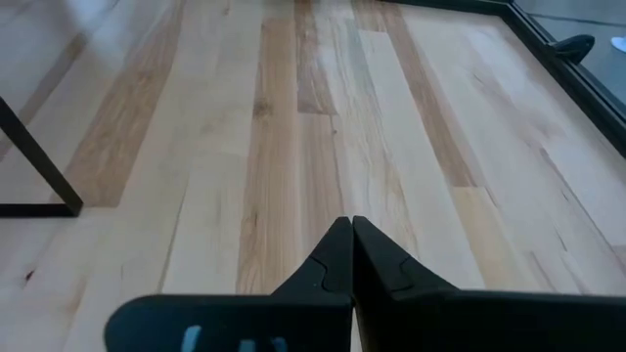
How big is the depth gap between the spot at pixel column 359, row 83 and the spot at pixel column 161, row 243 (mm)? Number only.
150
How big is the depth gap between the spot at pixel column 303, row 171 and the spot at pixel column 118, row 259 (mm)? Number only.
68
How big is the depth gap between the spot at pixel column 131, row 50 and the spot at pixel column 183, row 329 (mm)? Number only.
312
How far from the camera would you say the spot at pixel column 39, row 183 is (mm)? Number only.
229
What is the true 3D distance from the spot at pixel column 359, row 83 to the spot at pixel column 161, row 243 (mm)? Number only.
267
